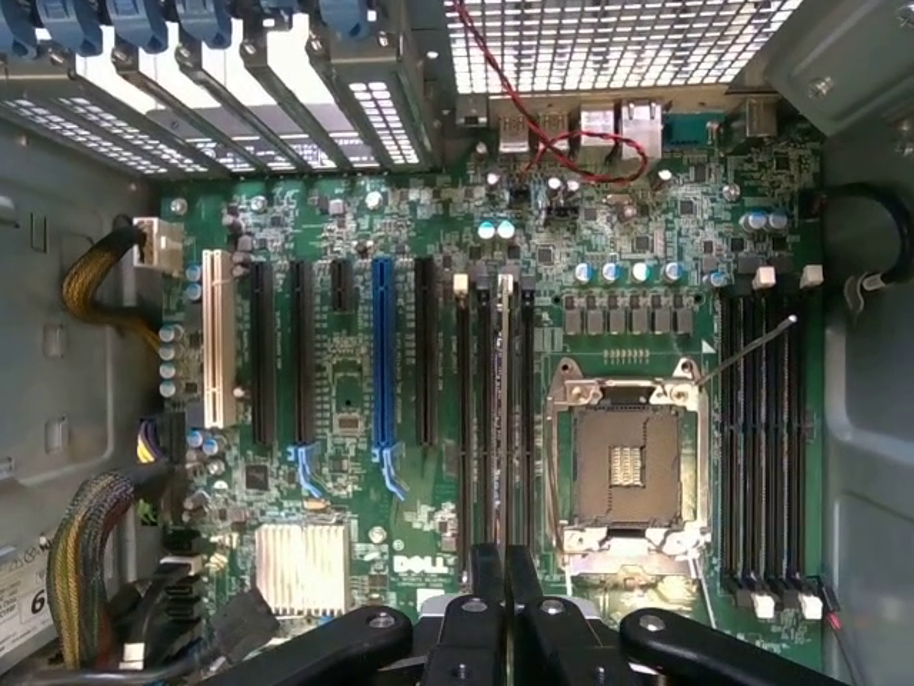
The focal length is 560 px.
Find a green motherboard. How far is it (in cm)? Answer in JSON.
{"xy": [630, 282], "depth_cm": 26.9}
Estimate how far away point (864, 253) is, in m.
0.234
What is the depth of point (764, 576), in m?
0.263
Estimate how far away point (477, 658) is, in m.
0.083
